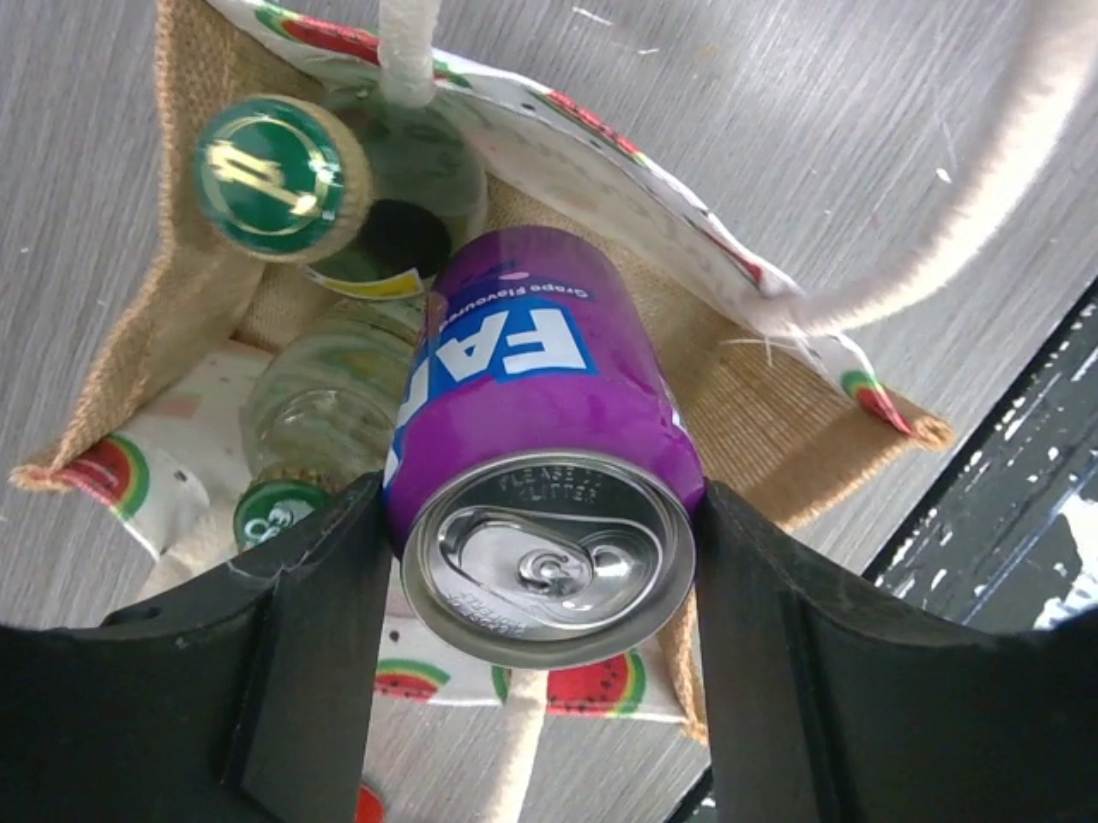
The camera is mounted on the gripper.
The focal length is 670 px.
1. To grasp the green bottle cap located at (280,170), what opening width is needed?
2.7 centimetres
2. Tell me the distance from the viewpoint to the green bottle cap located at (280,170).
10.9 centimetres
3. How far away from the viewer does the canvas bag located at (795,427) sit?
21.2 centimetres
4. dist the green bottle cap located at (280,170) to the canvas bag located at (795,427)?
16.5 centimetres
